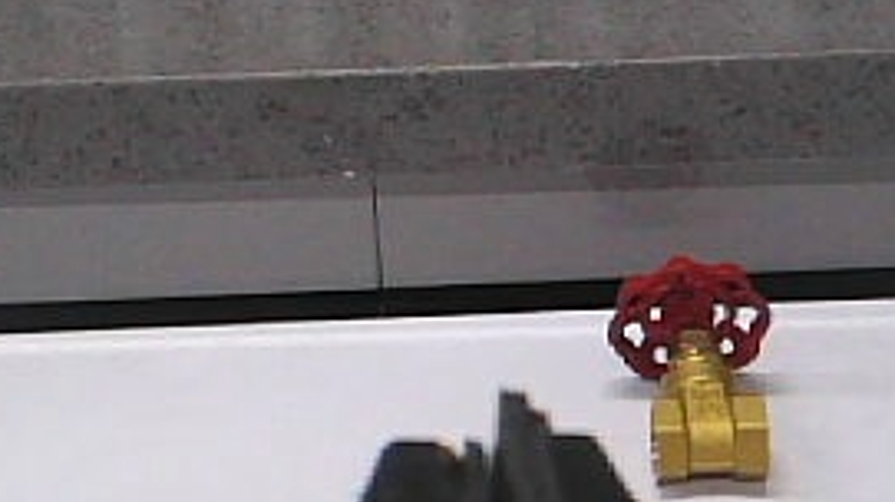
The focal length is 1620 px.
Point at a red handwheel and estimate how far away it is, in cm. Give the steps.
Location: (691, 295)
Edge pixels: (607, 325), (768, 306)
Apparent size = √((768 − 607)² + (325 − 306)²) = 162 px
Real size ≈ 5.1 cm
Depth = focal length × real size / apparent size = 1620 × 5.1 / 162 = 51.0 cm
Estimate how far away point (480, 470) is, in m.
0.122
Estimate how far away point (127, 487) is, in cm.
49.4
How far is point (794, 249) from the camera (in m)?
0.589
